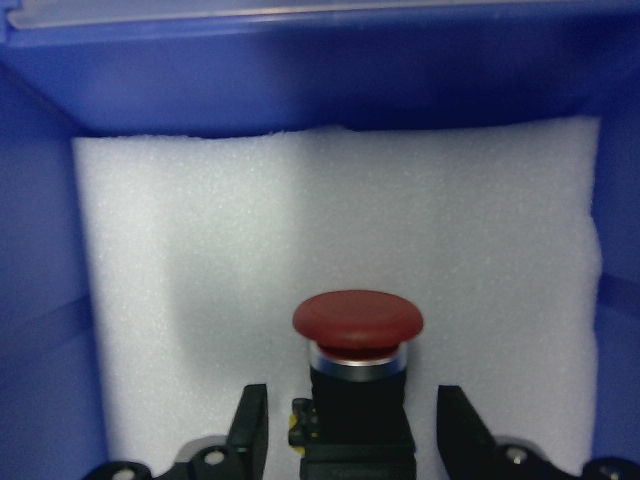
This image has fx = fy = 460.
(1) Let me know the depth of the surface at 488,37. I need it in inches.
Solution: That's 4.7 inches.
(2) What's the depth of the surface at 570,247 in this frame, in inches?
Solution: Estimated at 6.1 inches.
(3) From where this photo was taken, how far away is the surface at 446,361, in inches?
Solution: 6.3 inches.
